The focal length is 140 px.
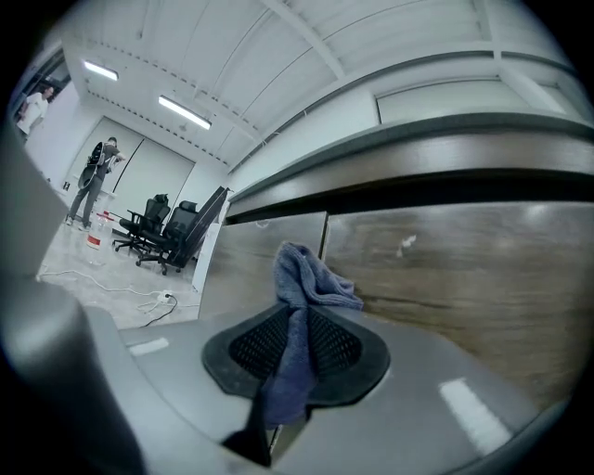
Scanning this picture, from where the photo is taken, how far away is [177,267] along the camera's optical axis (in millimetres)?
1699

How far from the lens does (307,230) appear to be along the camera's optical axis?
152 millimetres

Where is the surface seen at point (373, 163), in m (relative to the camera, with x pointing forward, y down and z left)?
(0.117, -0.071, -0.070)

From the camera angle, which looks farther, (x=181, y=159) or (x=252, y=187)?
(x=181, y=159)

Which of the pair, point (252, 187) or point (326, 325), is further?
point (252, 187)

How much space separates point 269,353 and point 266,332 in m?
0.018

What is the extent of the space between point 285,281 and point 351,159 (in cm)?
14.3

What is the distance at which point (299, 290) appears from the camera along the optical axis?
10.1 centimetres

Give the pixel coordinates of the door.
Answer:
(464, 269)

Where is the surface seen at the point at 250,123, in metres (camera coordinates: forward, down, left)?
(2.002, -2.024, 0.926)

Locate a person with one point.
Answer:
(93, 181)

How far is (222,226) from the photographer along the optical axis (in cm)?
37.9

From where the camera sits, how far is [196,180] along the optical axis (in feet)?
9.026

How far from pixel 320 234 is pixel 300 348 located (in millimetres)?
102

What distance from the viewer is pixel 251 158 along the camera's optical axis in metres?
2.567

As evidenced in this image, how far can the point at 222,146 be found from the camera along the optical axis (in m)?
2.573

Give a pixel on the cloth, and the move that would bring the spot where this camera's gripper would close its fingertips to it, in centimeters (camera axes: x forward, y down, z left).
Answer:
(306, 278), offset (-0.4, -2.1, -1.1)

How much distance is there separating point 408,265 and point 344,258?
0.049 metres

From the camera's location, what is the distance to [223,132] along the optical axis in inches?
85.32
